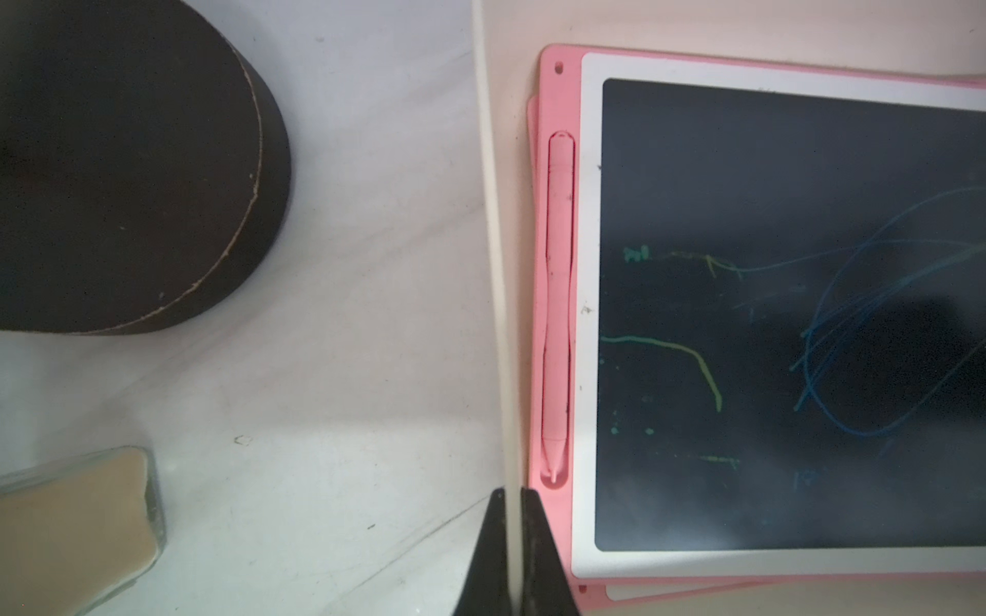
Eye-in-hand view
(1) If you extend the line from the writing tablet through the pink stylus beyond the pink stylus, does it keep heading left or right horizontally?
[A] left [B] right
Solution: A
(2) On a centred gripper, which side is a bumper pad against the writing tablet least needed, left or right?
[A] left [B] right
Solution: A
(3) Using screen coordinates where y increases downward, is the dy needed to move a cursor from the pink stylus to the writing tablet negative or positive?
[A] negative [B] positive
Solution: B
